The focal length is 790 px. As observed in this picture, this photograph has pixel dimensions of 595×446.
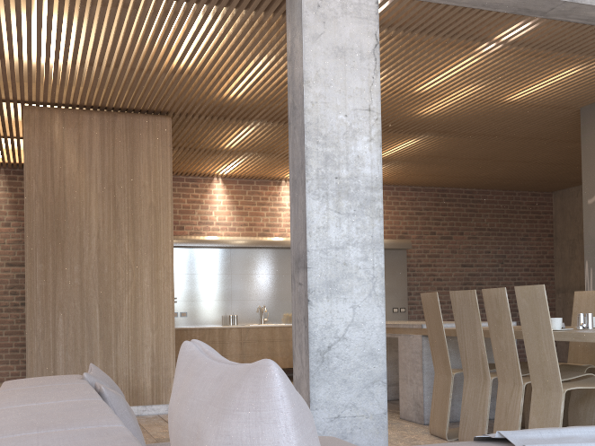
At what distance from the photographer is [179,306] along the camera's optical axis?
39.6 feet

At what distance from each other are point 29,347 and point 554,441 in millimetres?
6166

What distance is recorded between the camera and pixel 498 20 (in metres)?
6.13

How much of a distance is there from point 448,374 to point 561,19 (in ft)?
9.52

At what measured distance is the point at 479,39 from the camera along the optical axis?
6.54 meters

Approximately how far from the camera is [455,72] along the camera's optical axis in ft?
24.5

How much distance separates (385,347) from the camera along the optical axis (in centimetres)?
500

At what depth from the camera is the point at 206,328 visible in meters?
11.5

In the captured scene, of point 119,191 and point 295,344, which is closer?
point 295,344

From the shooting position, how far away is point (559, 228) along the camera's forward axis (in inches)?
578

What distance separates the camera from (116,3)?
5.82 meters

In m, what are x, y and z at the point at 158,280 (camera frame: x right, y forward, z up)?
(-1.48, 8.49, -0.62)

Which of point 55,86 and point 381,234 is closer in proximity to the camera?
point 381,234

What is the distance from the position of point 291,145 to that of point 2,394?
9.66ft

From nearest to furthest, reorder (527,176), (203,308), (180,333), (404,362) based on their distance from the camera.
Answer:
1. (404,362)
2. (180,333)
3. (203,308)
4. (527,176)

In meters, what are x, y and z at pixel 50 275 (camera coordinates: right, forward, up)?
(-2.50, 8.16, -0.54)

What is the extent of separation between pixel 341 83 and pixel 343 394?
1.98 metres

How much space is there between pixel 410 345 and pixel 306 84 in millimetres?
3141

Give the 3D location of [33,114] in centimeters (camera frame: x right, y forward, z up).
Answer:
(-266, 831, 108)

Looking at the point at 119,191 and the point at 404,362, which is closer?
the point at 404,362

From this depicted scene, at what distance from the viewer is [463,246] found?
560 inches

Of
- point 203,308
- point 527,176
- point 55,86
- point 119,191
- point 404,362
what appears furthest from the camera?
point 527,176

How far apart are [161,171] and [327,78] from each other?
3.94 meters
